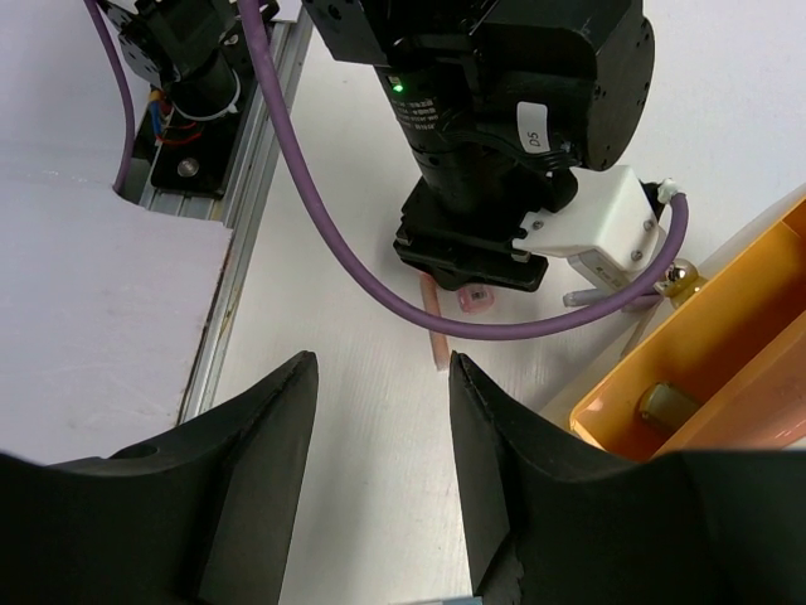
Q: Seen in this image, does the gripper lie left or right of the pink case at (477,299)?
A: Left
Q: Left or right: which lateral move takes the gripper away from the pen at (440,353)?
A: Left
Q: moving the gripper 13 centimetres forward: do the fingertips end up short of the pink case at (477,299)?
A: Yes
